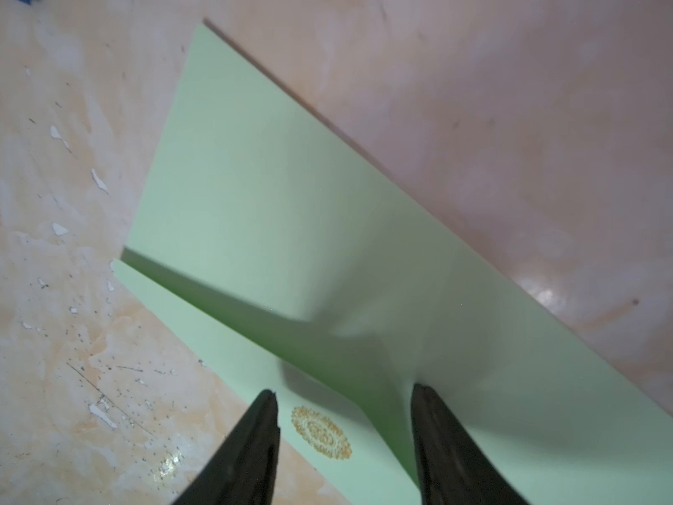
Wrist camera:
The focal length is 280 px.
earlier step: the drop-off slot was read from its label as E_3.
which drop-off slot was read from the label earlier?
slot E_3
I'd like to know which is nearer the camera: the light green envelope located at (301,219) or the point at (183,298).
The light green envelope located at (301,219)
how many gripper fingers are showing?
two gripper fingers are showing.
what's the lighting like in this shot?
a bit dim, with soft shadows and some glare
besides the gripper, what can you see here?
there's a folded light green paper item with a gold emblem on a shiny, marbled surface, plus a bit of something blue in the top left corner.
the point at (350,105) vs the round gold emblem located at (322,432), which is further away
The round gold emblem located at (322,432)
